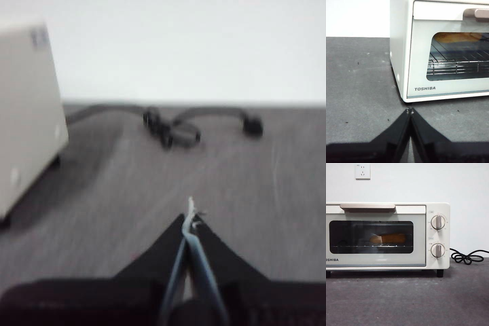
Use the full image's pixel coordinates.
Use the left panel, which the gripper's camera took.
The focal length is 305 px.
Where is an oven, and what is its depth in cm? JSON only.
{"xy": [7, 115], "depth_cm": 30.7}
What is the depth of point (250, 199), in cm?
38.6
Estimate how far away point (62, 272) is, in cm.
28.3
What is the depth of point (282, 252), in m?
0.31
